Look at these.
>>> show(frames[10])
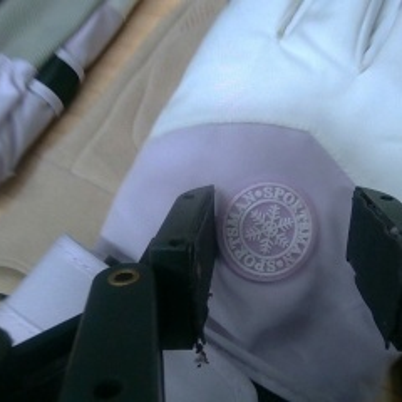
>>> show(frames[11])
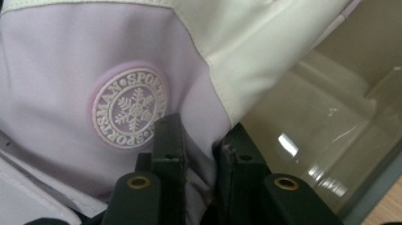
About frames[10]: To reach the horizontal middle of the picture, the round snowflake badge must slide left.
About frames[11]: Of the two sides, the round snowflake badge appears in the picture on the left.
